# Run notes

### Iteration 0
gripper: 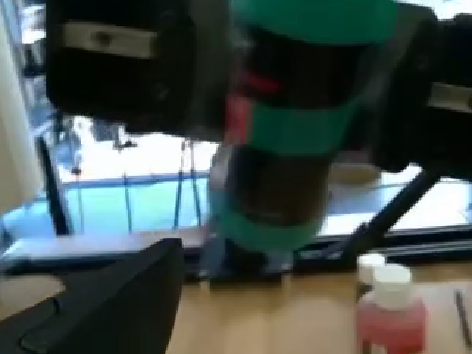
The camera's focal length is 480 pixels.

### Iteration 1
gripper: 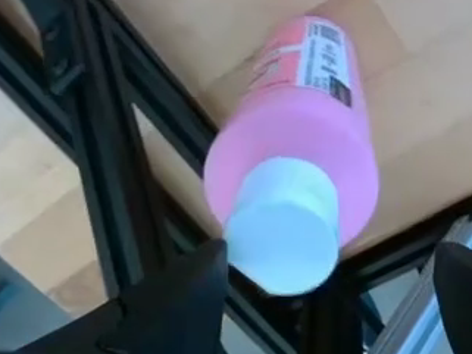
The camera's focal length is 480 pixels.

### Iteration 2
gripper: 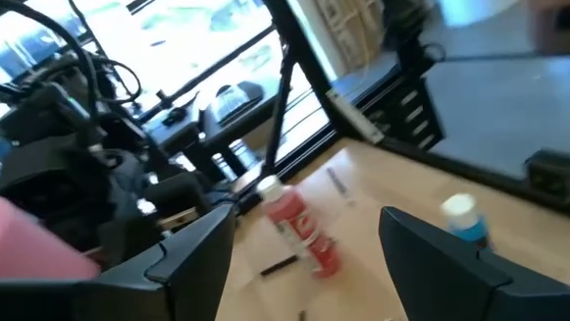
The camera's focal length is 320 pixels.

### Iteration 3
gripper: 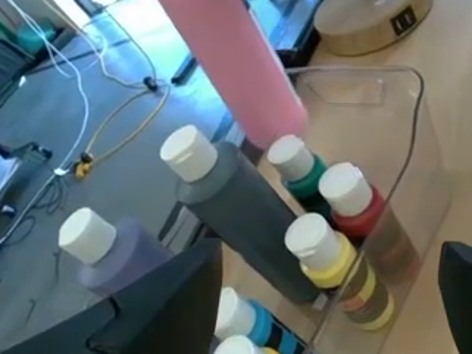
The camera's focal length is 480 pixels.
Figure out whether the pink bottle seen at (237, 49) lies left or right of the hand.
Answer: I'd say left.
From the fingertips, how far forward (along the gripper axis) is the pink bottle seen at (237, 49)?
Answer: It's 214 millimetres.
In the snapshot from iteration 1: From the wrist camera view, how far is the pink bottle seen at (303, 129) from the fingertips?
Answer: The gap is 36 millimetres.
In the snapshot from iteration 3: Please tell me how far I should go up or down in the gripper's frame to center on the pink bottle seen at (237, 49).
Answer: Just 29 millimetres up.
